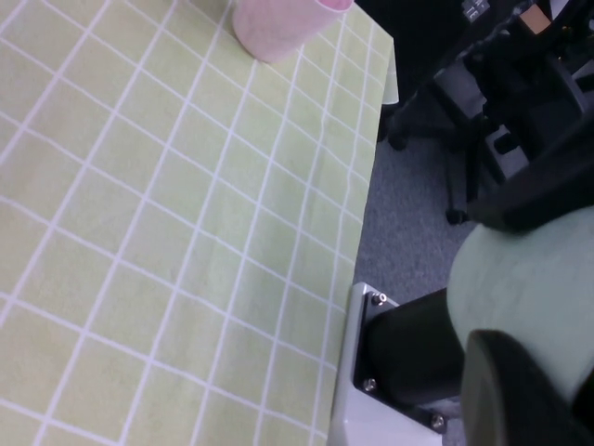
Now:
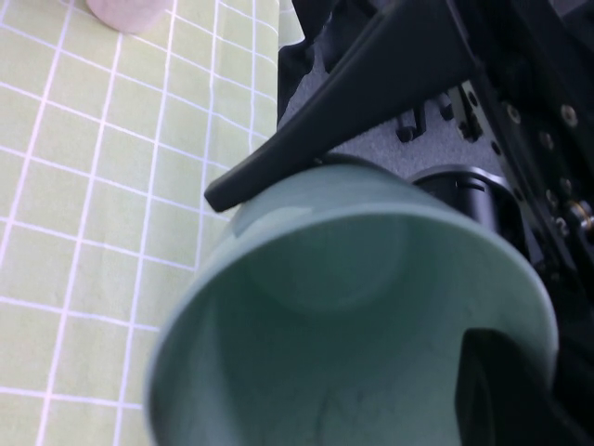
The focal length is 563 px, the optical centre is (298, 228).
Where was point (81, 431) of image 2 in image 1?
[171, 402]
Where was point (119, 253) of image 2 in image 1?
[227, 248]
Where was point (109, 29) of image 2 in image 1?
[248, 54]
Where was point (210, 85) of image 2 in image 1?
[321, 121]
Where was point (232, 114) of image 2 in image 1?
[336, 149]
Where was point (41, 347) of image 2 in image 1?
[151, 316]
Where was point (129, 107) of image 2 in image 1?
[254, 123]
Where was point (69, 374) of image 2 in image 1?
[169, 347]
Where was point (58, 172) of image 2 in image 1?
[190, 165]
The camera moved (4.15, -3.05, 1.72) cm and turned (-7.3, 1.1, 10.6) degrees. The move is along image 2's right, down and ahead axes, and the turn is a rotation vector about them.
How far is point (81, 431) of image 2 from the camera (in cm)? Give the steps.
Same point in image 1: (171, 402)
Lens distortion: small
Corrected for the turn = (171, 402) rotated by (7.3, -1.1, -10.6) degrees = (191, 347)
Shift in x = 191 - 81 = 110 px
Pixels from centre = 191 - 298 = -107 px
Depth = (focal length · move right - pixels from centre · move ahead) / shift = (563 · 4.15 - (-107) · 1.72) / 110 = (2336.45 - (-184.04)) / 110 = 2520.49 / 110 = 22.9 cm
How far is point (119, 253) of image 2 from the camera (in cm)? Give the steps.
Same point in image 1: (227, 248)
Lens distortion: small
Corrected for the turn = (227, 248) rotated by (7.3, -1.1, -10.6) degrees = (214, 190)
Shift in x = 214 - 119 = 95 px
Pixels from centre = 214 - 298 = -84 px
Depth = (focal length · move right - pixels from centre · move ahead) / shift = (563 · 4.15 - (-84) · 1.72) / 95 = (2336.45 - (-144.48)) / 95 = 2480.93 / 95 = 26.1 cm
